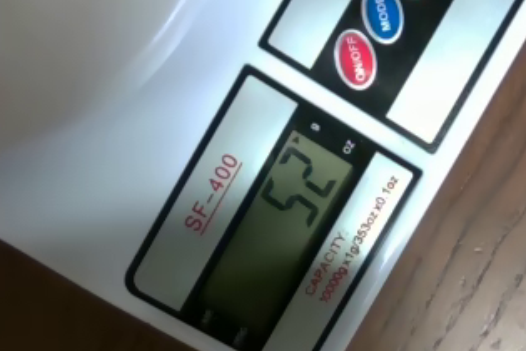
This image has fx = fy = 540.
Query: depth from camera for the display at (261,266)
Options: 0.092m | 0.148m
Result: 0.148m
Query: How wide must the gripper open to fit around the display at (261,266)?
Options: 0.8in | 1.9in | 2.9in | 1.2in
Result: 0.8in
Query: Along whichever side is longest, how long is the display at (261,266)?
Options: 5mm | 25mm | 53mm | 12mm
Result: 53mm
